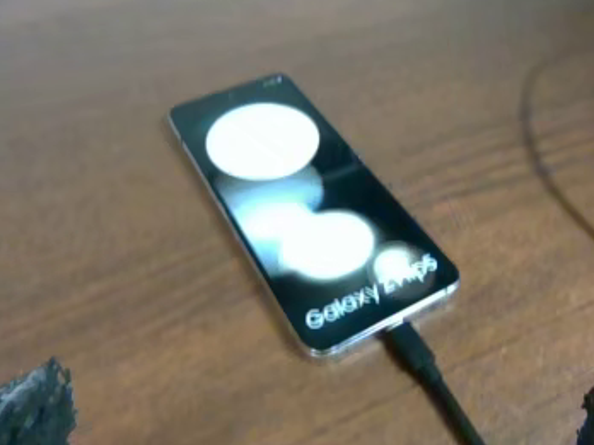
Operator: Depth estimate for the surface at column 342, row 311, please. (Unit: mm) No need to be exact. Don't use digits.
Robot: two hundred twelve millimetres
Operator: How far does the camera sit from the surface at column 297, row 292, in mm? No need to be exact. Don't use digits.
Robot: two hundred nineteen millimetres
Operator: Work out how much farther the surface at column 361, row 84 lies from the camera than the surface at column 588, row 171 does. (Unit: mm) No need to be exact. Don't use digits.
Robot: fifty-five millimetres
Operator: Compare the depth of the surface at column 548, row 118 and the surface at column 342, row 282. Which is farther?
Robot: the surface at column 548, row 118
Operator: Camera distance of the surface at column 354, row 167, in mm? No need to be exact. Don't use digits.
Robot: two hundred sixty-three millimetres
